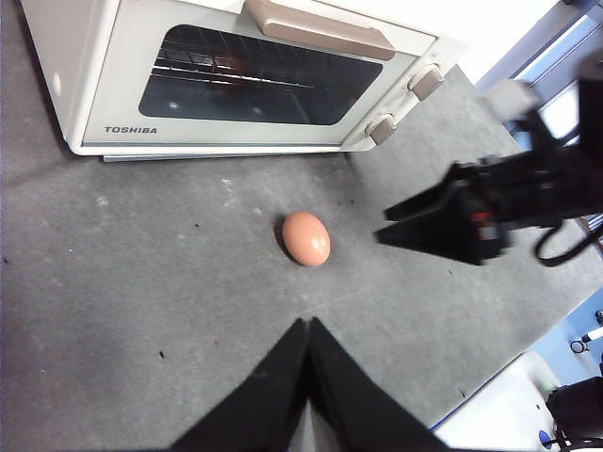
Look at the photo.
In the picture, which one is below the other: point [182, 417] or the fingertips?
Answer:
point [182, 417]
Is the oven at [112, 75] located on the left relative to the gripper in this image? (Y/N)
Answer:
Y
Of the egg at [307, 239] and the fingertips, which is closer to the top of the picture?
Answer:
the egg at [307, 239]
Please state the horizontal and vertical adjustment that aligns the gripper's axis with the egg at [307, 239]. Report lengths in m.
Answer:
0.002 meters left, 0.088 meters down
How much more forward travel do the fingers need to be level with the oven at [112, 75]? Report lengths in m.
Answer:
0.197 meters
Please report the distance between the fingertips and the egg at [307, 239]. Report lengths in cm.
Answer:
29.8 centimeters
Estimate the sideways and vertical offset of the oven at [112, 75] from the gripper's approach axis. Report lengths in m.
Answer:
0.131 meters left, 0.065 meters up
